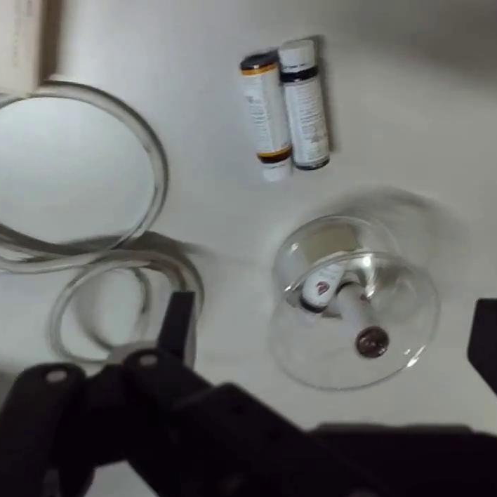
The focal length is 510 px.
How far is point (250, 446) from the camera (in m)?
0.083
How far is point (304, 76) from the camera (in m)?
0.313
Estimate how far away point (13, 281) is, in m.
0.390
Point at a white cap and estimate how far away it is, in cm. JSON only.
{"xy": [297, 51], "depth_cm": 30.7}
